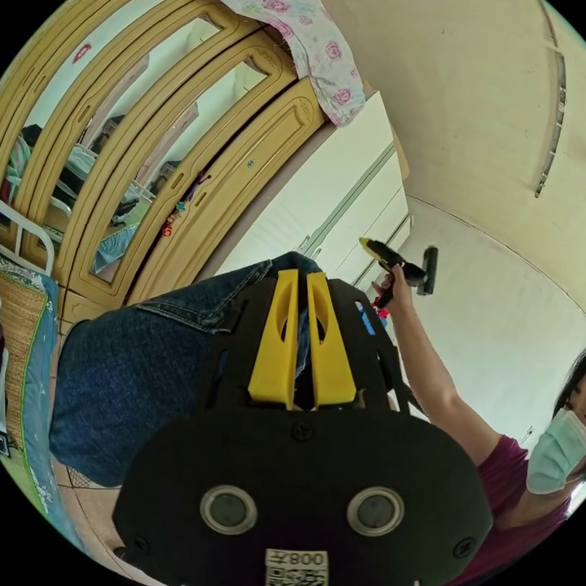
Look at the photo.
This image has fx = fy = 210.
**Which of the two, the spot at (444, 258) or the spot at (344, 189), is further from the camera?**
the spot at (444, 258)

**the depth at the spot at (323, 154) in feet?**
3.8 ft

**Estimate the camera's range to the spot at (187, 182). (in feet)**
2.9 ft

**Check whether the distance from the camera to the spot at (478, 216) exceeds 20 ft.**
nope

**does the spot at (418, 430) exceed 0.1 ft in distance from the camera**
yep

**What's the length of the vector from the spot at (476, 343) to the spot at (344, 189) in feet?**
8.7 ft

